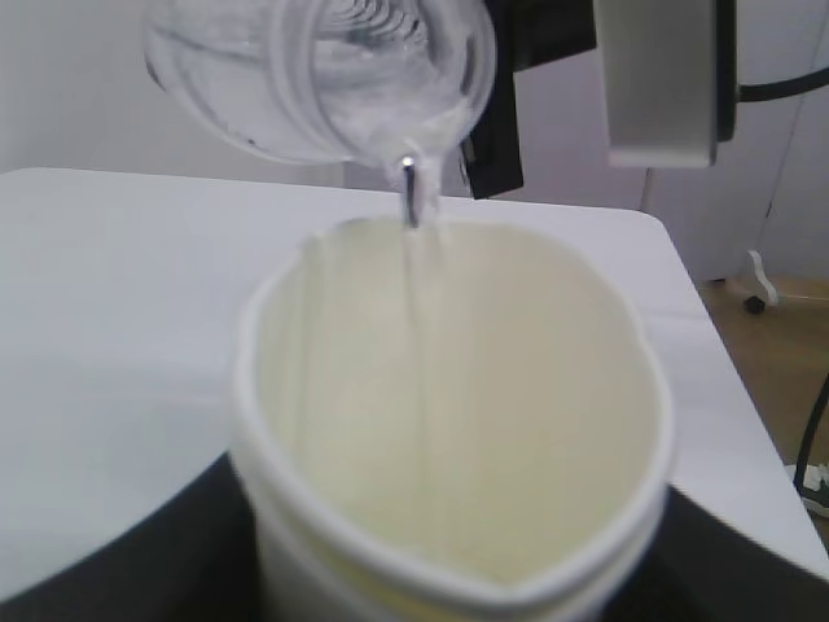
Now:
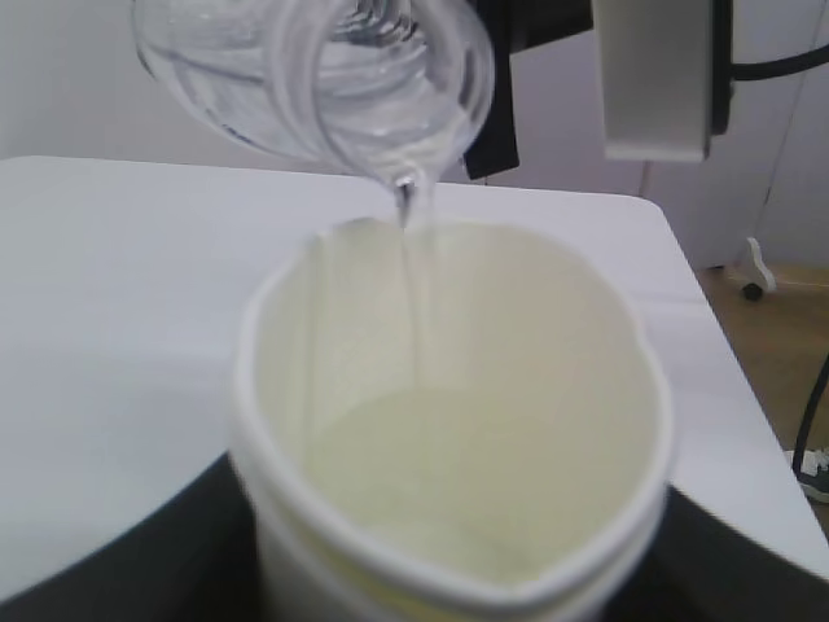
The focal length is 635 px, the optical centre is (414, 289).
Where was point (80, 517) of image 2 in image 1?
[80, 525]
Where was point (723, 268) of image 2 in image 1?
[724, 281]
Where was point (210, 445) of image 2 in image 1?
[209, 451]
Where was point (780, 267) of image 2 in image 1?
[782, 280]
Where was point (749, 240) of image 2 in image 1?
[751, 253]
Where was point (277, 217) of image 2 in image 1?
[280, 227]
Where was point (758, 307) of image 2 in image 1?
[760, 321]
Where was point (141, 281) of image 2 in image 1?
[144, 290]
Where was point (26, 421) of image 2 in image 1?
[27, 429]
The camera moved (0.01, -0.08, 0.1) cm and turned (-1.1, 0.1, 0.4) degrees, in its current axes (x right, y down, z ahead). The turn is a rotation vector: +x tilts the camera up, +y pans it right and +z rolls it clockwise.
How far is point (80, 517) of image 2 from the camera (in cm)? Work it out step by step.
In image 1: (80, 525)
Lens distortion: small
Without the rotation = (80, 525) rotated by (1.1, -0.1, -0.4) degrees = (83, 514)
Shift in x = 83 - 80 = 3 px, too small to triangulate
Estimated depth ≈ 24.2 cm
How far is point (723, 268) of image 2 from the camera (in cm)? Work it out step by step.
In image 1: (724, 281)
Lens distortion: small
Without the rotation = (724, 281) rotated by (1.1, -0.1, -0.4) degrees = (723, 267)
Shift in y = 267 - 268 = -1 px, too small to triangulate
Estimated depth ≈ 176.0 cm
